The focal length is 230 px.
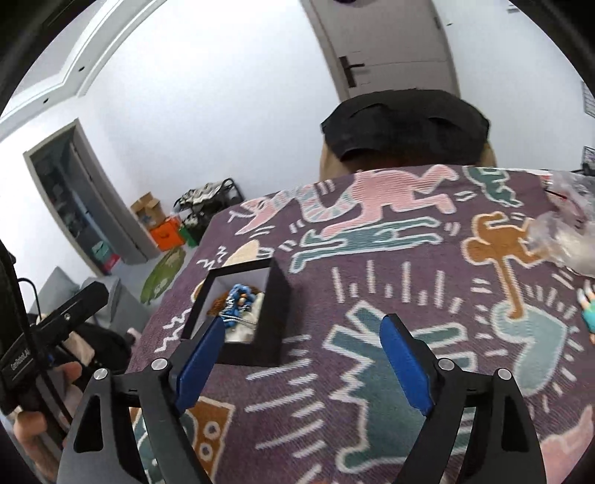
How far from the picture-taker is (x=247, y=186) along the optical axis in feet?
6.097

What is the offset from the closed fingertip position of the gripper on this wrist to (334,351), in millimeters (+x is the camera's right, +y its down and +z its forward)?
(33, 62, 92)

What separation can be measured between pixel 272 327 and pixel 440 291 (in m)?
0.192

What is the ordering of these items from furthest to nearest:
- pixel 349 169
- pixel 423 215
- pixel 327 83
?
pixel 327 83 → pixel 349 169 → pixel 423 215

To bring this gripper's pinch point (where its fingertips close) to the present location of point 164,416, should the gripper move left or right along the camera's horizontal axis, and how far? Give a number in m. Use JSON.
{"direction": "left", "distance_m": 0.041}

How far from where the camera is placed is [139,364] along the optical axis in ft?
0.890

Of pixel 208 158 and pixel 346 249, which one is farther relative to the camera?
pixel 208 158

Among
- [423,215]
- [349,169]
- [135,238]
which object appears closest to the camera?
[423,215]

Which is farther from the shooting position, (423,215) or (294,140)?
(294,140)

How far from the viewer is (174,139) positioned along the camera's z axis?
159.4 centimetres

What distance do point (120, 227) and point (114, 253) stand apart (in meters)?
0.948

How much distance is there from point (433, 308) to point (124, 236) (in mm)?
3044

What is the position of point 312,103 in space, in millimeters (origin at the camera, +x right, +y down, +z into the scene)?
(75, -1045, 1315)

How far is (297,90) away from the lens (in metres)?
1.260

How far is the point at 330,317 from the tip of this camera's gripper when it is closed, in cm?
13.3

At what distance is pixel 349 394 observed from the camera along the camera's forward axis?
18.2 centimetres

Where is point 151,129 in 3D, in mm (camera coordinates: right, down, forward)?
(-1358, -1157, 1517)

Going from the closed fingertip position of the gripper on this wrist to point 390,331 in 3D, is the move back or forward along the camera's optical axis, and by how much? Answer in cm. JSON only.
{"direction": "back", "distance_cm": 2.9}

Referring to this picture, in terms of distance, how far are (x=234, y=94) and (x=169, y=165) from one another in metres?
0.953

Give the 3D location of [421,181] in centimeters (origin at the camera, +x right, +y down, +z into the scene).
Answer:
(21.7, -13.6, 35.9)

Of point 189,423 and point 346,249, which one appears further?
point 346,249

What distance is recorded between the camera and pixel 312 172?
5.578ft

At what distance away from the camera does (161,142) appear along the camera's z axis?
1.612 metres

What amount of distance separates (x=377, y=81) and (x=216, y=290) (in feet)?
5.131

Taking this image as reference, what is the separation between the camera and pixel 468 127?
392mm

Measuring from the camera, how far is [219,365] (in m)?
0.249

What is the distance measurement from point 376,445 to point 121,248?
11.020 ft
